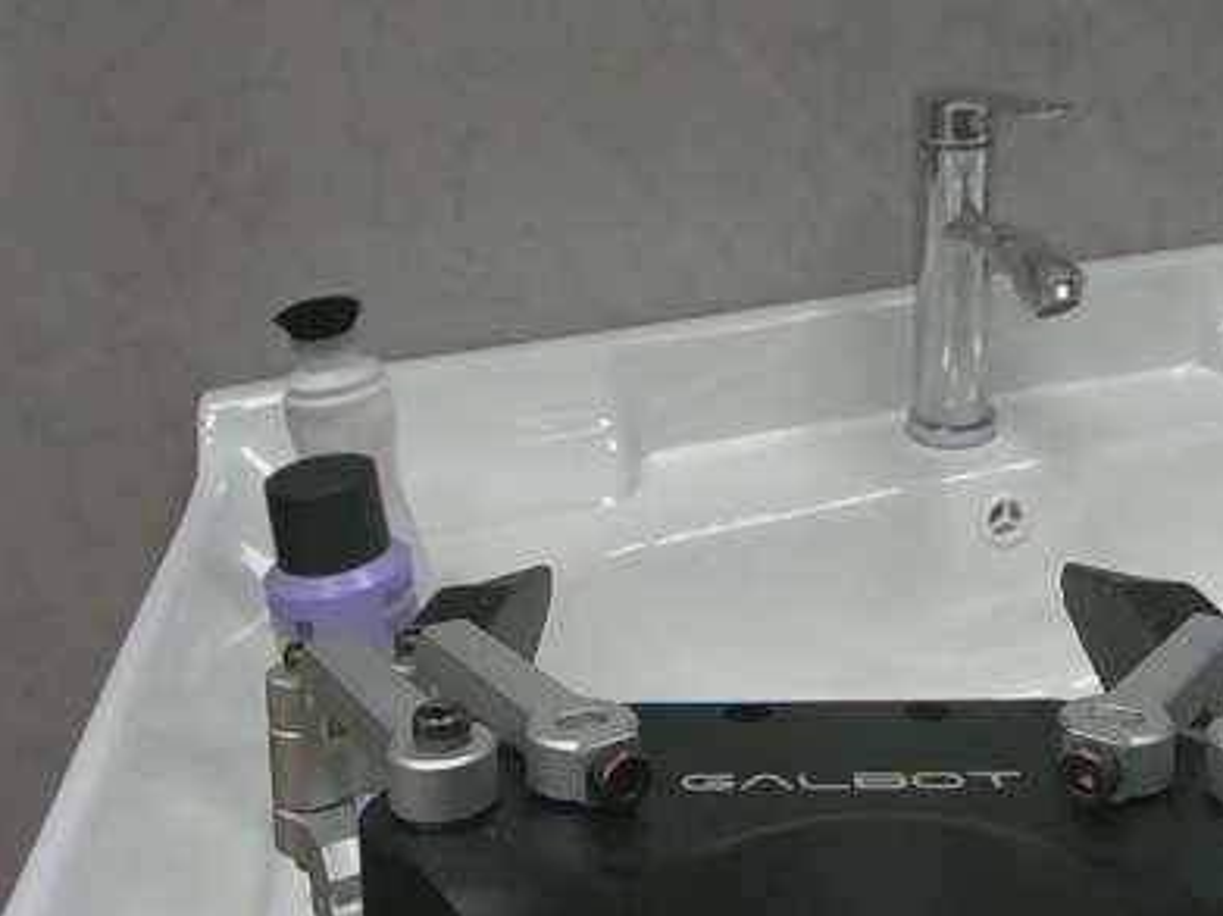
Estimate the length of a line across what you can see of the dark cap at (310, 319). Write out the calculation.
Real span ≈ 3.0 cm
Endpoints: (277, 324), (357, 313)
Span in the image = √((357 - 277)² + (324 - 313)²) = 81 px
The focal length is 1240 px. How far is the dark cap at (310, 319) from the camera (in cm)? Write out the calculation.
Depth = focal length · real span / span in the image = 1240 · 3.0 / 81 = 45.9 cm
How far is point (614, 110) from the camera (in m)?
0.653
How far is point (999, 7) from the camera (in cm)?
69.4
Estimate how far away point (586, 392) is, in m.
0.653
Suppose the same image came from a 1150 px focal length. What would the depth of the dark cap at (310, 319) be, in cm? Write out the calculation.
Depth = focal length · real span / span in the image = 1150 · 3.0 / 81 = 42.6 cm
